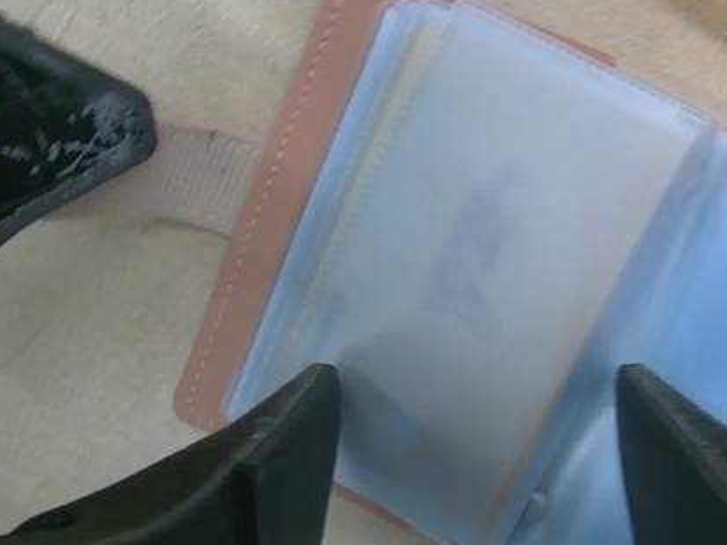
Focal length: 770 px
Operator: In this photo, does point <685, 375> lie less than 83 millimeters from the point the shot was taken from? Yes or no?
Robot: no
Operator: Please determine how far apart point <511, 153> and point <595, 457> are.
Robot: about 62 millimeters
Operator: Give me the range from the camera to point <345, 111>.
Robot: about 162 millimeters
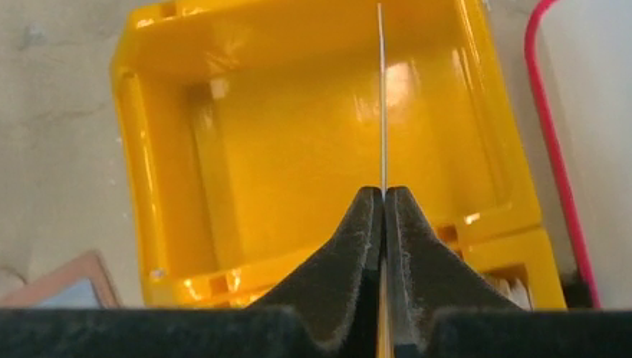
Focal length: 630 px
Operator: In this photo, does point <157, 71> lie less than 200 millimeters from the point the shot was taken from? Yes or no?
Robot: no
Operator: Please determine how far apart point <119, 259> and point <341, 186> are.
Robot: about 122 millimeters
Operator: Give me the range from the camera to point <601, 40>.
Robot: about 244 millimeters
